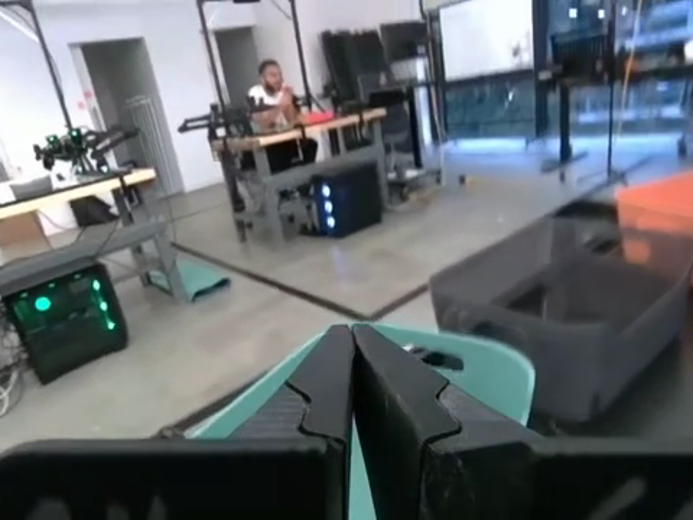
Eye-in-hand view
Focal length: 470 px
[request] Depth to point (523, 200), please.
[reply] 365.6 cm
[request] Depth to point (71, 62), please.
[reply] 398.3 cm
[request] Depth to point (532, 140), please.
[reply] 475.4 cm
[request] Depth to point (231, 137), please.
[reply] 344.1 cm
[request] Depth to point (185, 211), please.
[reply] 492.6 cm
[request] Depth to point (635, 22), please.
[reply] 356.3 cm
